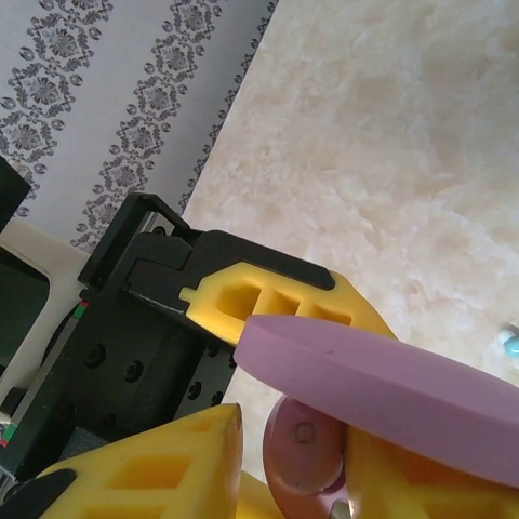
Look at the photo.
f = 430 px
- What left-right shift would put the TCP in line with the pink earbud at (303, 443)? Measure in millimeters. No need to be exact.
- Right by 2 mm.
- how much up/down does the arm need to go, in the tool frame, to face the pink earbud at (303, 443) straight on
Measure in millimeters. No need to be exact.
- Down by 4 mm.
